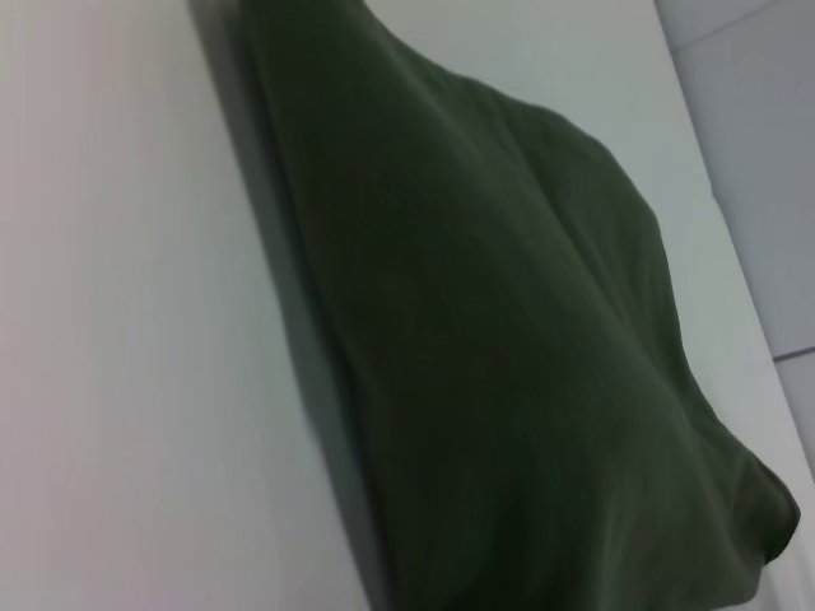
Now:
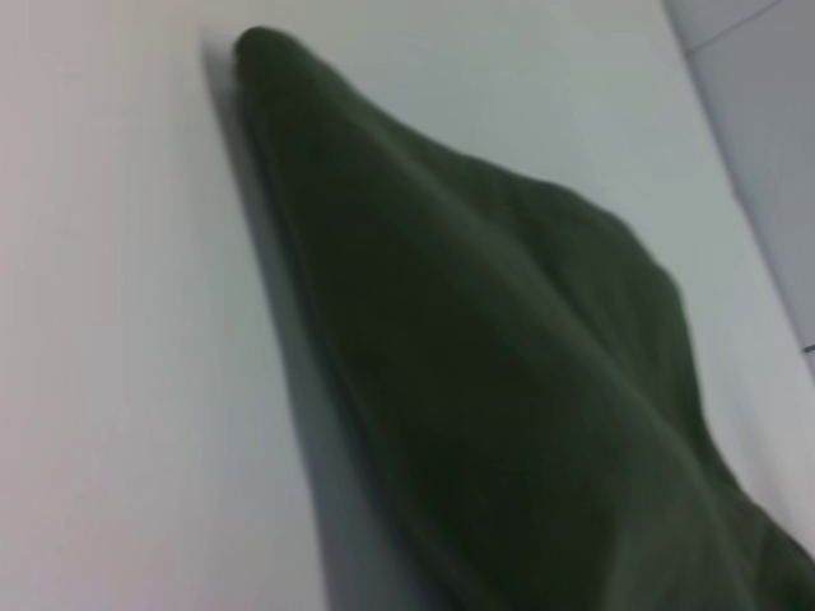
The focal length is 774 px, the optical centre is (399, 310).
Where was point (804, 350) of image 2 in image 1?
[774, 359]
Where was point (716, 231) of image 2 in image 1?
[697, 227]
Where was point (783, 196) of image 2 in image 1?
[766, 201]
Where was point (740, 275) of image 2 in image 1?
[717, 276]
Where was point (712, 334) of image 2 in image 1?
[687, 330]
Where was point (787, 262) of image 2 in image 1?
[764, 270]
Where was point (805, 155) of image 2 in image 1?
[792, 161]
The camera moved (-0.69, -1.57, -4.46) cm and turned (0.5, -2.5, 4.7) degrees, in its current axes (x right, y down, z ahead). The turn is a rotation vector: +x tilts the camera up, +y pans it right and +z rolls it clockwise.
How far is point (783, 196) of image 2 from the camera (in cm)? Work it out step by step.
Same point in image 1: (766, 201)
Lens distortion: small
With the camera's turn undone = (766, 201) rotated by (-0.5, 2.5, -4.7) degrees = (797, 174)
Disparity in y = 174 - 196 = -22 px
Pixels from centre = 174 - 310 = -136 px
Depth = (focal length * move down - pixels from centre * move ahead) / disparity = (774 * (-1.57) - (-136) * (-4.46)) / (-22) = (-1215.18 - 606.56) / (-22) = -1821.74 / (-22) = 82.8 cm
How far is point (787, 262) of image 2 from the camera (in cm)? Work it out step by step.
Same point in image 1: (764, 270)
Lens distortion: small
With the camera's turn undone = (764, 270) rotated by (-0.5, 2.5, -4.7) degrees = (802, 244)
Disparity in y = 244 - 262 = -18 px
Pixels from centre = 244 - 310 = -66 px
Depth = (focal length * move down - pixels from centre * move ahead) / disparity = (774 * (-1.57) - (-66) * (-4.46)) / (-18) = (-1215.18 - 294.36) / (-18) = -1509.54 / (-18) = 83.9 cm
